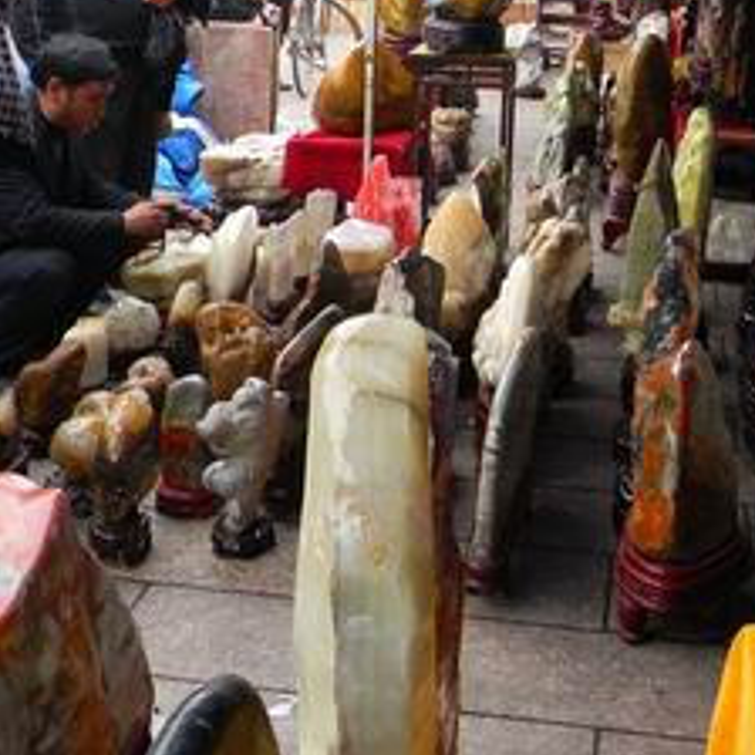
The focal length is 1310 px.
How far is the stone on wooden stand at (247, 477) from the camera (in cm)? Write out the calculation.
Opposite edges: (250, 377), (232, 559)
Actual span ≈ 40.2 cm
Span in the image = √((250 − 232)² + (559 − 377)²) = 183 px
Distance = focal length × actual span / span in the image = 1310 × 40.2 / 183 = 287.8 cm
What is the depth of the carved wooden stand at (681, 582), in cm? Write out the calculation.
Opposite edges: (611, 595), (745, 595)
Actual span ≈ 26.1 cm
Span in the image = 745 − 611 = 134 px
Distance = focal length × actual span / span in the image = 1310 × 26.1 / 134 = 255.2 cm
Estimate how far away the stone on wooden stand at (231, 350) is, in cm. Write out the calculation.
Opposite edges: (226, 300), (226, 398)
Actual span ≈ 23.9 cm
Span in the image = 398 − 300 = 98 px
Distance = focal length × actual span / span in the image = 1310 × 23.9 / 98 = 319.5 cm
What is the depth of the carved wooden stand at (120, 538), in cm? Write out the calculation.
Opposite edges: (88, 538), (152, 538)
Actual span ≈ 14.2 cm
Span in the image = 152 − 88 = 64 px
Distance = focal length × actual span / span in the image = 1310 × 14.2 / 64 = 290.7 cm
